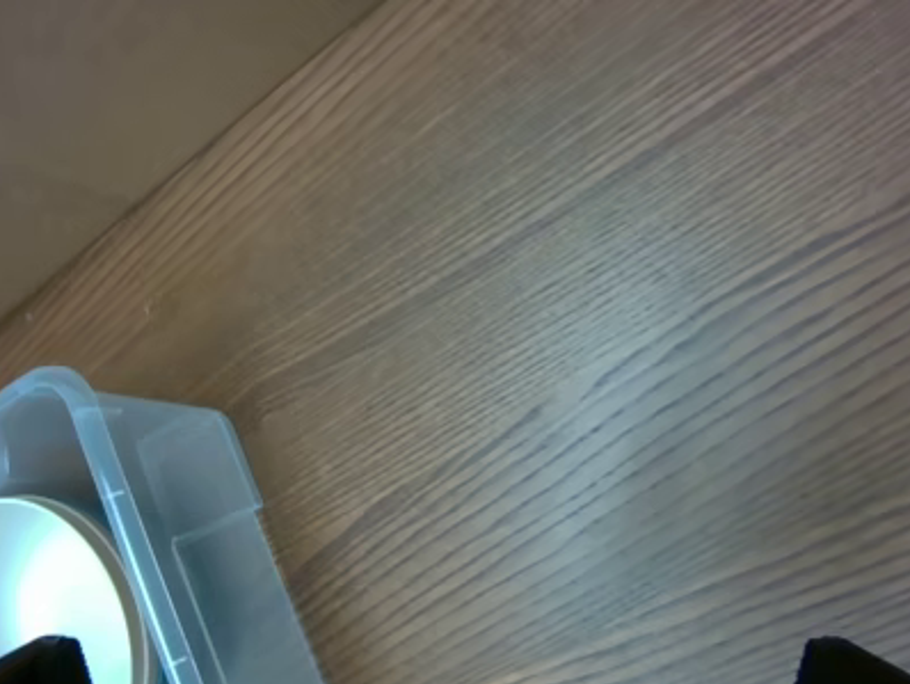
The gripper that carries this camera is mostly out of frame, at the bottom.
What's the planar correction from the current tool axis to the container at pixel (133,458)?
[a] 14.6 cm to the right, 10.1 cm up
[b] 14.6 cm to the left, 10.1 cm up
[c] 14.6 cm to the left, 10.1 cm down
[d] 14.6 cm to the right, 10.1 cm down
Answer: [c] 14.6 cm to the left, 10.1 cm down
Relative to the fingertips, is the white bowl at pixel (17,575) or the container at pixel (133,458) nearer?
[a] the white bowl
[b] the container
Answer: [b] the container
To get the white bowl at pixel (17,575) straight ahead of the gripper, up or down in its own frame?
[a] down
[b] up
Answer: [a] down
